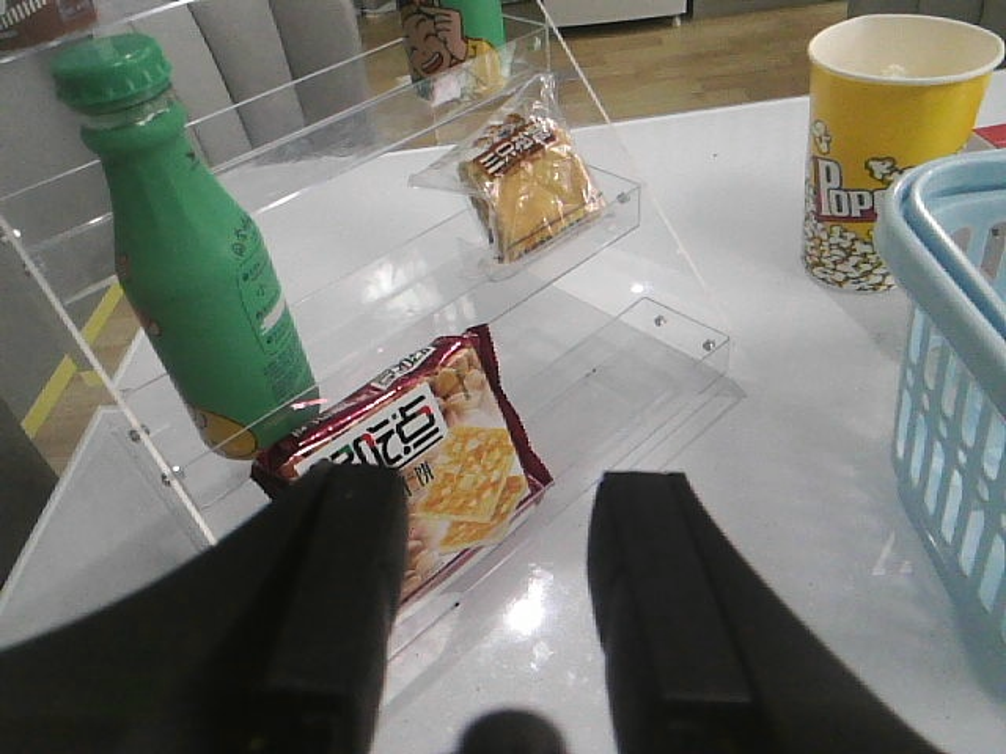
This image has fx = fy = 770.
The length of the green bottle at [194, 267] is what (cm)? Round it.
Approximately 20 cm

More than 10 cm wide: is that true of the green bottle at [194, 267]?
No

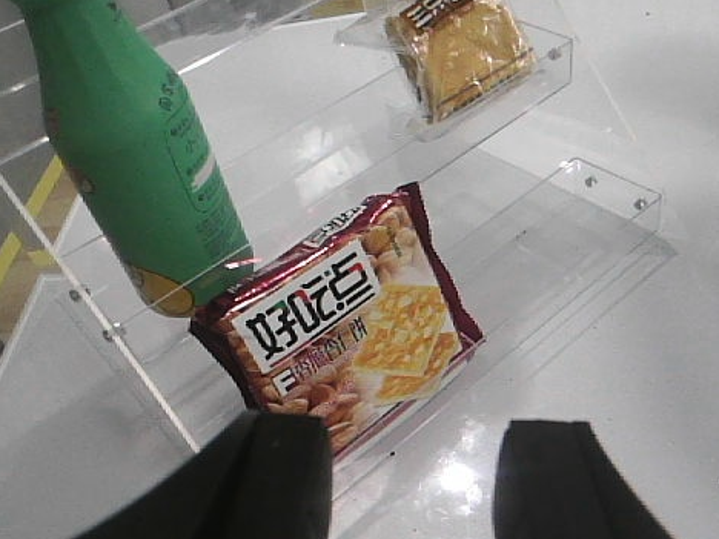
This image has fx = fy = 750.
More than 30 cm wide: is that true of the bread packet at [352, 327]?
No

